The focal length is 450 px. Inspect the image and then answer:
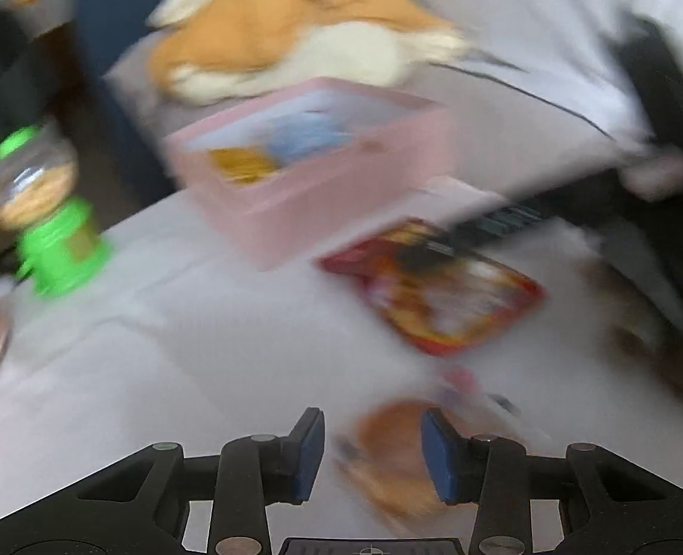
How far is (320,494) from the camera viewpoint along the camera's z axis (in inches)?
7.43

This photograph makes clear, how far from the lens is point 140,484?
3.08 inches

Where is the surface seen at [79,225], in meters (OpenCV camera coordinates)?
(-0.238, -0.051, 0.355)

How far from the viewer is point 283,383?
0.24 metres

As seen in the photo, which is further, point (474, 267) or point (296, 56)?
point (296, 56)

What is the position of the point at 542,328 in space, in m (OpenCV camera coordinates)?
(0.117, 0.029, 0.243)

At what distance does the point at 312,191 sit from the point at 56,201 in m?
0.23

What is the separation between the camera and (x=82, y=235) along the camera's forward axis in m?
0.36

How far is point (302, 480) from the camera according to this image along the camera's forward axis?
0.09 meters

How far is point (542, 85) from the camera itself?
786mm

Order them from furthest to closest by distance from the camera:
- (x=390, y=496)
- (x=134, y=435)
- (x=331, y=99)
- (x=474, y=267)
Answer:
(x=331, y=99) > (x=474, y=267) > (x=134, y=435) > (x=390, y=496)

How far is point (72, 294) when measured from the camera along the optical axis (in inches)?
13.71

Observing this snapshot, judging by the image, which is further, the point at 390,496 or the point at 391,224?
the point at 391,224

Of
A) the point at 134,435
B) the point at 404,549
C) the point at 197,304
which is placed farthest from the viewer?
the point at 197,304

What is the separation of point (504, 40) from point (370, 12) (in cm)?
31.4

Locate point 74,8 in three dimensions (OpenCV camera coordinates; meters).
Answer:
(-0.865, -0.877, 1.053)

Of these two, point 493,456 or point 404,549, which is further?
point 493,456

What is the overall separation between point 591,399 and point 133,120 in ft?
5.15

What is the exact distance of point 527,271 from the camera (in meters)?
0.28

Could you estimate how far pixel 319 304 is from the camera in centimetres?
28.9

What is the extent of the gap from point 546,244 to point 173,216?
335mm

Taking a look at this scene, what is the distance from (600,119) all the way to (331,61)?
0.52m

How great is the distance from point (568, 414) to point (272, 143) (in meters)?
0.30
